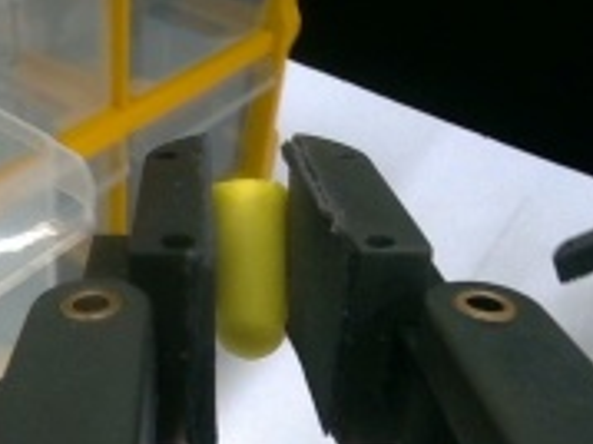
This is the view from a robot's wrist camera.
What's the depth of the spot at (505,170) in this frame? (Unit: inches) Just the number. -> 22.2
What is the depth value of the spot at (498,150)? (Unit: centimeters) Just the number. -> 58.7
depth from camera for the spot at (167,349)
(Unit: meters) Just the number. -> 0.084
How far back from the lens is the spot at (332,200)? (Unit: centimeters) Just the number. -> 9.6
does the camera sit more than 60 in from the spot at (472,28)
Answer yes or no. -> No
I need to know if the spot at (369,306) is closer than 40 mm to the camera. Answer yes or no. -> No
